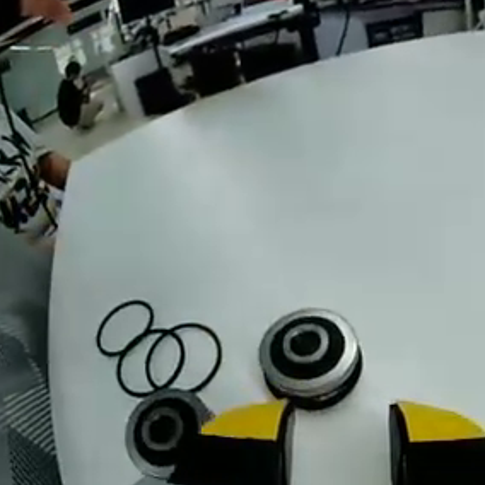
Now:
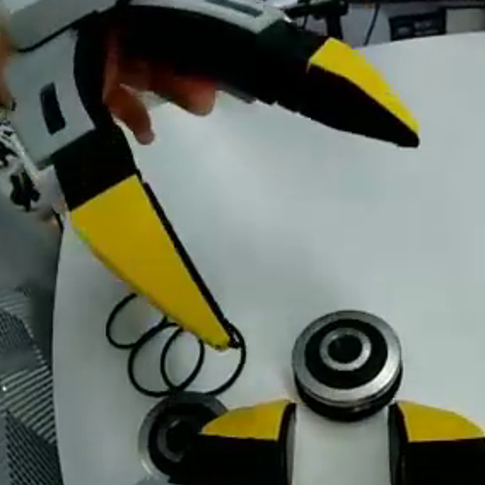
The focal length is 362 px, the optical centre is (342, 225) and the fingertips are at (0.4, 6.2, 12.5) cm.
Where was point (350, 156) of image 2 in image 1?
[322, 160]
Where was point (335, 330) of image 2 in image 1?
[297, 326]
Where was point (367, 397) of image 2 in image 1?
[327, 385]
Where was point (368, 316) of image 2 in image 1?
[328, 313]
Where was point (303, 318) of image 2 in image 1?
[270, 317]
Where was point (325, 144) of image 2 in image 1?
[296, 150]
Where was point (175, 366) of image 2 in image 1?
[158, 368]
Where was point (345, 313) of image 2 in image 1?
[308, 311]
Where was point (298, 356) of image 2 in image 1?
[264, 351]
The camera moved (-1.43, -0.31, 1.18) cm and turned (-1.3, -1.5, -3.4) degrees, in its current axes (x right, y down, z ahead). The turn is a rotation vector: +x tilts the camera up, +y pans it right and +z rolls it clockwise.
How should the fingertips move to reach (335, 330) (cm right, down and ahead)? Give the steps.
Match in image 1: (297, 326)
Lens distortion: small
Corrected for the turn = (297, 326) rotated by (1.3, 1.5, 3.4) degrees = (301, 314)
Shift in x = 301 - 335 = -34 px
Pixels from centre = 301 - 342 = -41 px
Depth = (focal length × move right - pixels from centre × move ahead) / shift = (362 × (-1.43) - (-41) × 1.18) / (-34) = (-517.66 - (-48.38)) / (-34) = -469.28 / (-34) = 13.8 cm
Right of the camera = (x - centre x) × depth / focal length = (335 - 342) × 13.8 / 362 = -0.3 cm
Down from the camera = (y - centre y) × depth / focal length = (330 - 225) × 13.8 / 362 = 4.0 cm
From the fingertips = (right, down, depth) - fingertips = (-0.3, 4.0, 13.8) - (0.4, 6.2, 12.5) = (-0.7, -2.2, 1.3) cm
Would closing now pinch that exact spot? no
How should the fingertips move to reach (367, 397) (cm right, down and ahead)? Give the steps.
Match in image 1: (327, 385)
Lens distortion: large, but it has little effect on this depth
Corrected for the turn = (327, 385) rotated by (1.3, 1.5, 3.4) degrees = (327, 374)
Shift in x = 327 - 367 = -40 px
Pixels from centre = 327 - 342 = -15 px
Depth = (focal length × move right - pixels from centre × move ahead) / shift = (362 × (-1.43) - (-15) × 1.18) / (-40) = (-517.66 - (-17.7)) / (-40) = -499.96 / (-40) = 12.5 cm
Right of the camera ≈ 0.9 cm
Down from the camera ≈ 6.4 cm
From the fingertips = (right, down, depth) - fingertips = (0.9, 6.4, 12.5) - (0.4, 6.2, 12.5) = (0.5, 0.2, 0.0) cm
Would closing now pinch that exact spot? yes
